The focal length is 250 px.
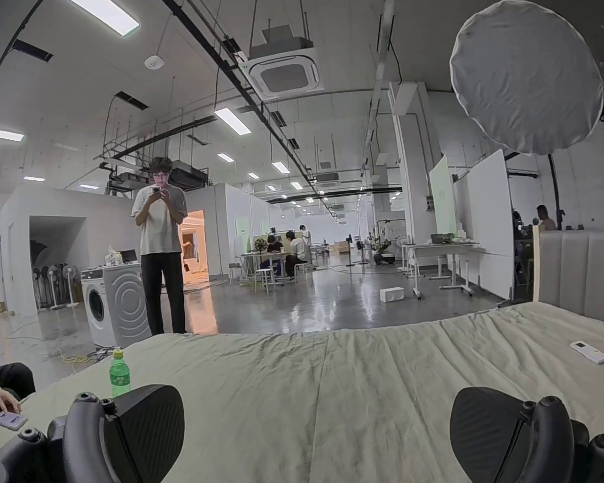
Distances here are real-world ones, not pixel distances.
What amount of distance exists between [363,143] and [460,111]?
324.7 centimetres

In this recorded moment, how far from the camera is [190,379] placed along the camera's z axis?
24.82 inches

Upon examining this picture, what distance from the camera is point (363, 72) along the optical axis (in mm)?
5052

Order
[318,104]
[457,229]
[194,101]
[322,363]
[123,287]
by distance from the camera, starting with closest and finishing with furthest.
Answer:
[322,363], [123,287], [457,229], [194,101], [318,104]

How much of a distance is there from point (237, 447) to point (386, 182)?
7783mm

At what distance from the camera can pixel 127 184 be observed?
6312 mm

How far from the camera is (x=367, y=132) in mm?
7135

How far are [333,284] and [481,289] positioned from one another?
282.8 cm

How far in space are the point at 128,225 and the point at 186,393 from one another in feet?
25.925

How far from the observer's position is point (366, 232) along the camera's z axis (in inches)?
288.64

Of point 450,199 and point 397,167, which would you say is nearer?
point 450,199

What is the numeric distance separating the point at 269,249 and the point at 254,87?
13.044 feet

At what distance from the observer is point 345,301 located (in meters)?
3.578

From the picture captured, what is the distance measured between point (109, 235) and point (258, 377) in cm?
756.3

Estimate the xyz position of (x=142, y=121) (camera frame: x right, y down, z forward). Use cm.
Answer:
(-461.1, -356.4, 579.3)

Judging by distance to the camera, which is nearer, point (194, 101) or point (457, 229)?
point (457, 229)

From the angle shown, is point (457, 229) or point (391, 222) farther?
point (391, 222)

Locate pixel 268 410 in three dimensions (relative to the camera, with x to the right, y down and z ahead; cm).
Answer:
(-8.3, 37.9, 47.3)

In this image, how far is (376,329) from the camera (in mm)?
925

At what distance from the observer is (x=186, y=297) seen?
5.133 meters

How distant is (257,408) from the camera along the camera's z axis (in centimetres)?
47.8

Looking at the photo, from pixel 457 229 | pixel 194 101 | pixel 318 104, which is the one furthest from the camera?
pixel 318 104

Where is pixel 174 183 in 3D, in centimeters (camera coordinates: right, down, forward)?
(-380.4, -179.8, 673.4)
